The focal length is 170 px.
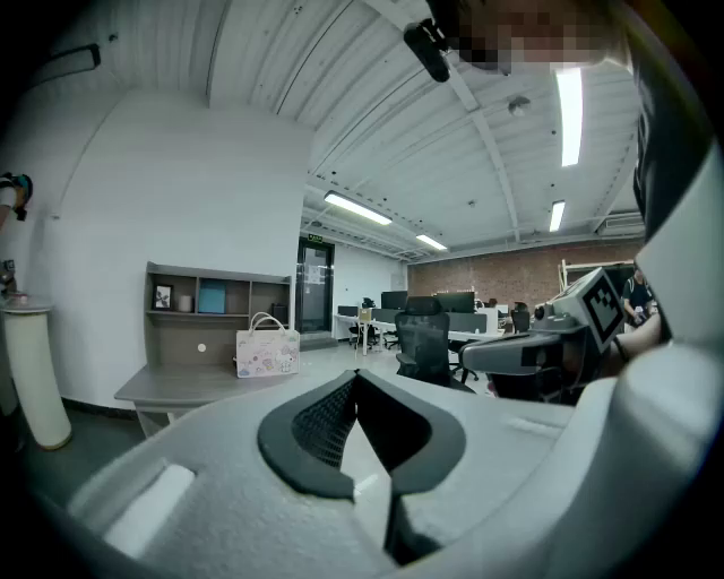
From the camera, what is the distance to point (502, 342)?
12.3 centimetres

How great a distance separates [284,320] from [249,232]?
65.9cm

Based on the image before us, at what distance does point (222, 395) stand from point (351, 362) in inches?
107.22

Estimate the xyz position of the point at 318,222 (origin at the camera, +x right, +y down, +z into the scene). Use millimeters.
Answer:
(-807, -1345, 3290)

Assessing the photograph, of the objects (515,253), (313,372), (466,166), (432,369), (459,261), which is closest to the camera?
(432,369)

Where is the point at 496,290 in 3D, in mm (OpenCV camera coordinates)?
(3812, 54, 3961)

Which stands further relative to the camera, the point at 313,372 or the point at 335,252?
the point at 335,252

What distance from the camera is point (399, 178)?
2209mm

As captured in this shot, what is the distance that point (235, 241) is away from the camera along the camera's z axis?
38.23 inches

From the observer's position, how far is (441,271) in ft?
17.141

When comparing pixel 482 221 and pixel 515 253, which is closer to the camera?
pixel 482 221

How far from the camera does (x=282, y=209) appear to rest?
1186mm

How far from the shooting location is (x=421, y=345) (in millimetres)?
1392

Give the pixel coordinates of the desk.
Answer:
(187, 387)

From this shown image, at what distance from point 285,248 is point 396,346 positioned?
3.835 meters

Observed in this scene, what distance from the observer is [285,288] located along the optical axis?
3.778 feet

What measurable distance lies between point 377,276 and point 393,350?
2.334 metres

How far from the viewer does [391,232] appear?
13.752ft
